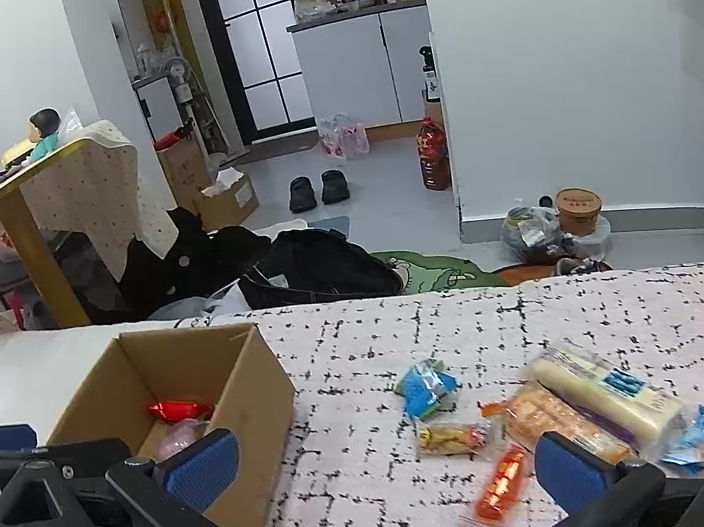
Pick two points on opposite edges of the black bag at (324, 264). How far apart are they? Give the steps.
Physical size ~ 35.2 cm
Opposite edges: (246, 272), (378, 260)
Size in the image = sqrt((378 - 246)**2 + (272 - 260)**2) = 133 px
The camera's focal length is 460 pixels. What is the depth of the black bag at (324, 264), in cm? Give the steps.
Distance from the camera = focal length * physical size / size in the image = 460 * 35.2 / 133 = 121.7 cm
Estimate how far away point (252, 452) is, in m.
0.299
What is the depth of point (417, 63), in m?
2.142
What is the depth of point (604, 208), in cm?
131.1
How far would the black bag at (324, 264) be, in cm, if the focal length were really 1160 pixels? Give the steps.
Distance from the camera = focal length * physical size / size in the image = 1160 * 35.2 / 133 = 307.0 cm
